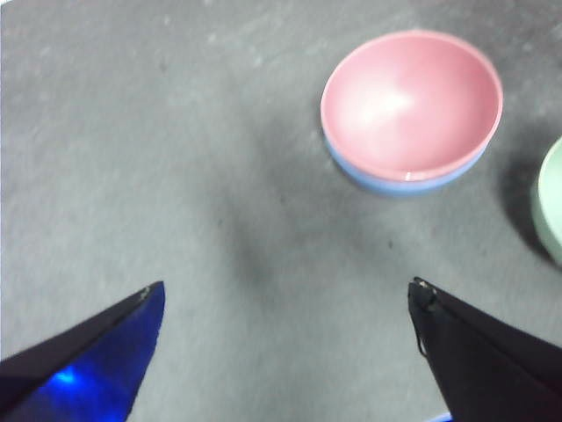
Input: Is the red bowl at 412,100's width bigger than 10 centimeters? Yes or no?
Output: yes
Input: camera to the red bowl at 412,100 distance pls
Output: around 42.6 centimeters
